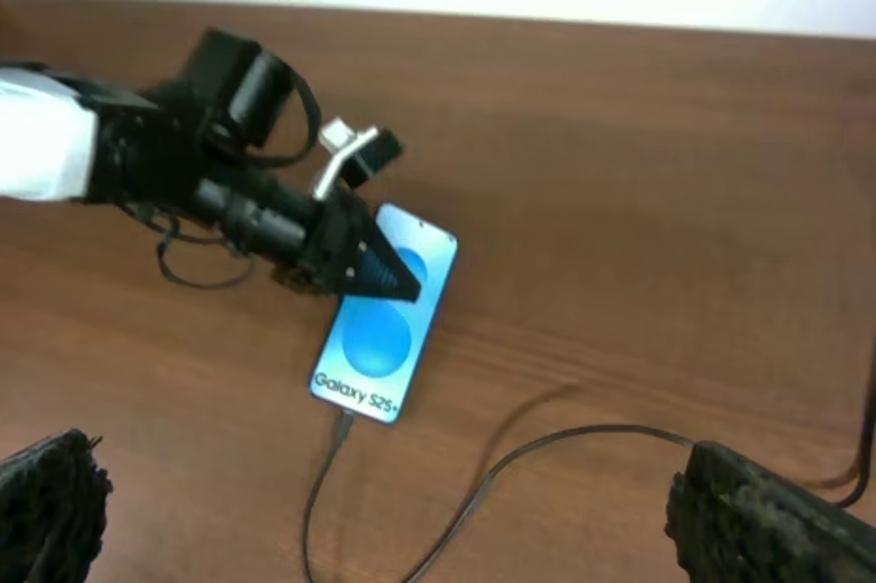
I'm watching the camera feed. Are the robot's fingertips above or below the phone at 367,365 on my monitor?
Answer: The robot's fingertips appear below the phone at 367,365 in the image.
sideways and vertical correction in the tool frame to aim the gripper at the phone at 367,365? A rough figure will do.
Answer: Move 2 centimeters to the left and 20 centimeters down.
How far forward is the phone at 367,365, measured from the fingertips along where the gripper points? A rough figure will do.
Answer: 31 centimeters in the pointing direction.
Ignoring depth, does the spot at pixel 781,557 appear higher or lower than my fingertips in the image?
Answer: The spot at pixel 781,557 is lower in the image.
